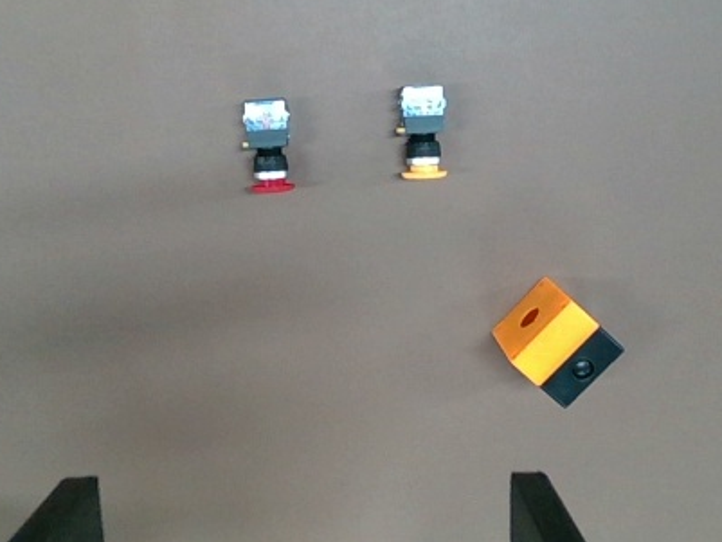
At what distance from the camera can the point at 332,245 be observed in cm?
62.0

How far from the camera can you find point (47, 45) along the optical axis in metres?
0.56

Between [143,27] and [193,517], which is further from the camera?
[193,517]

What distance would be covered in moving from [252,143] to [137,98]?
0.354 ft

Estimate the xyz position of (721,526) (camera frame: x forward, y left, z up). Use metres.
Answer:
(0.716, -0.362, -0.257)

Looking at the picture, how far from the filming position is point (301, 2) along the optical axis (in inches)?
22.14

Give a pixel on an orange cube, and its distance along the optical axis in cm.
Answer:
(555, 339), 57.5 cm

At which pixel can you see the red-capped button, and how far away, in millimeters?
(270, 144), 570 millimeters

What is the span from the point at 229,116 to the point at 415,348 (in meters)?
0.27

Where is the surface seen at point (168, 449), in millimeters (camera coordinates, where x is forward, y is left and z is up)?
(667, 183, -168)

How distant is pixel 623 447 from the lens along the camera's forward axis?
0.69 metres

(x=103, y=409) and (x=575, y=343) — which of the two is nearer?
(x=575, y=343)

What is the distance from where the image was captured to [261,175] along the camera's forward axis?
1.882 feet

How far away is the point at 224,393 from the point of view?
65.4 cm

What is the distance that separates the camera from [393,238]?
62.0cm

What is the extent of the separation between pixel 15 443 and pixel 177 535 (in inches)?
7.01

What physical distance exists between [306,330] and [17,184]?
0.930 ft

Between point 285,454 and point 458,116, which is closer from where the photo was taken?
point 458,116

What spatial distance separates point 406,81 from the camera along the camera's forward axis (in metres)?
0.58
